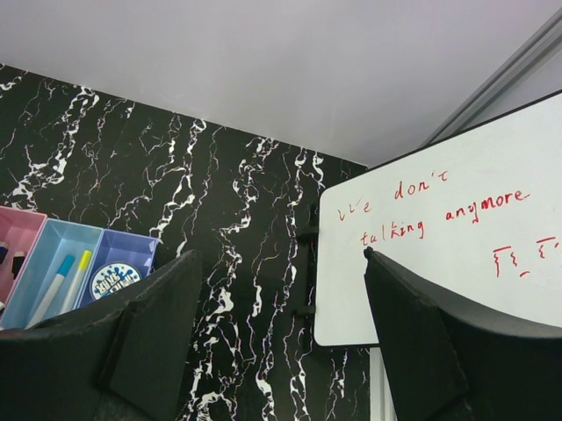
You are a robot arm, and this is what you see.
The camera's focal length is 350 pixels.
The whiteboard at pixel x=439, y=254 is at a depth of 45.6 centimeters.
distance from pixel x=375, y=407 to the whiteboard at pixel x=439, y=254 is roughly 27.8 centimeters
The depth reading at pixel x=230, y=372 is 51.2 centimeters.
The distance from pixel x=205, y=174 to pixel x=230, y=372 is 34.6 centimeters.
